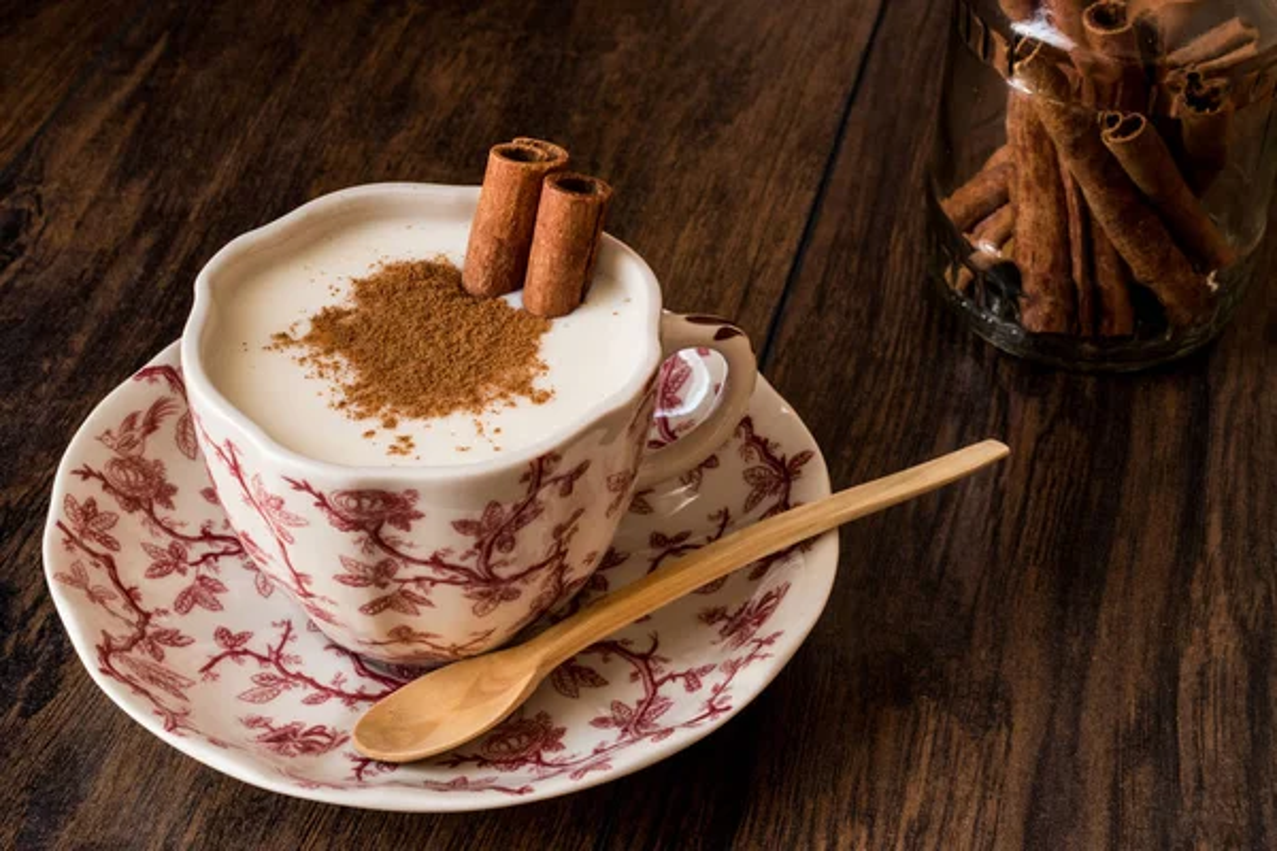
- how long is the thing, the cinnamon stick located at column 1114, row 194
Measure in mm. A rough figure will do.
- 71 millimeters.
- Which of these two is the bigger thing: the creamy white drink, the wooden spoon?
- The wooden spoon.
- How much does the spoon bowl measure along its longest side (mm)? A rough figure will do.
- 38 millimeters.
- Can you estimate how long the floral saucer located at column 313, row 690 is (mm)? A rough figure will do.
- 153 millimeters.
